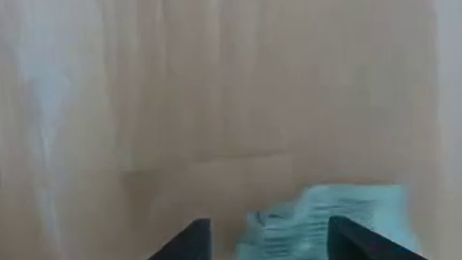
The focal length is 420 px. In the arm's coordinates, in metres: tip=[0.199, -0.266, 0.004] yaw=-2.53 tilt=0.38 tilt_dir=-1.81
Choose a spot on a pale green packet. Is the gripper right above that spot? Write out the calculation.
Pale green packet: at (281, 248)
Where the gripper would land: (250, 219)
Offset right in the picture: about 0.009 m
Offset up in the picture: about -0.009 m
Picture right, in the arm's axes = (cos(yaw), sin(yaw)) = (cos(-2.53), sin(-2.53)) = (-0.819, -0.574)
Picture up, in the arm's axes = (-sin(yaw), cos(yaw)) = (0.574, -0.819)
Move = offset right * picture right + offset up * picture up = 0.009 * (-0.819, -0.574) + (-0.009) * (0.574, -0.819) = (-0.013, 0.002) m
Goal = tip + move = (0.199, -0.266) + (-0.013, 0.002) = (0.186, -0.264) m
Length of the move = sqrt((-0.013)^2 + 0.002^2) = 0.013 m
Lined up (within 0.02 m)? 0.013 < 0.02, so yes
